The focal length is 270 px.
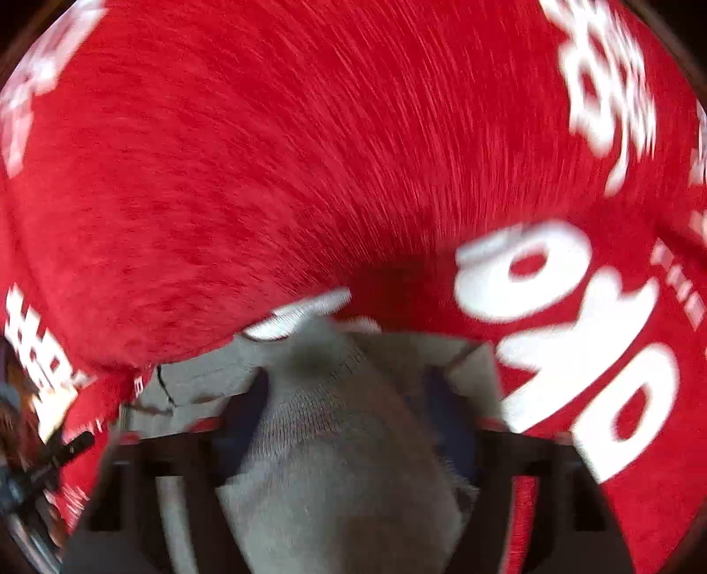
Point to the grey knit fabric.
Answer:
[336,442]

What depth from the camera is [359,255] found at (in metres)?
0.17

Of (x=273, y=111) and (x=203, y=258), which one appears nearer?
(x=273, y=111)

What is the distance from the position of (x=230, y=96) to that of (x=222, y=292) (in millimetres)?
129

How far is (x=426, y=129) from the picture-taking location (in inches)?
4.07

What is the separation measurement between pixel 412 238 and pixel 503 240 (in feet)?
0.26

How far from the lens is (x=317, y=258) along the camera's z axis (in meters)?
0.17

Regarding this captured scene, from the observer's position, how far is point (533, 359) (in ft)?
0.45

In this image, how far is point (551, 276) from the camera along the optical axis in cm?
15.5

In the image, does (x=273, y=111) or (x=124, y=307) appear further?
(x=124, y=307)

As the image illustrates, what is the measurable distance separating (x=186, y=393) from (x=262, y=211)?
20.7 cm

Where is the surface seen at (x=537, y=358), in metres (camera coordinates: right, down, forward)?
(0.115, 0.036, 0.135)

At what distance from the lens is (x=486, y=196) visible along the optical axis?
5.31 inches

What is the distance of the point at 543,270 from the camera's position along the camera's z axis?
0.16m

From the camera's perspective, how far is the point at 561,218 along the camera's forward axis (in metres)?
0.15

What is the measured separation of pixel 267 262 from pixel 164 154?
9.1cm

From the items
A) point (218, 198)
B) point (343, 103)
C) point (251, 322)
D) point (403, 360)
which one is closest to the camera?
point (343, 103)

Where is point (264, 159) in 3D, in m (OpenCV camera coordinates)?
(-0.040, -0.066, 0.111)
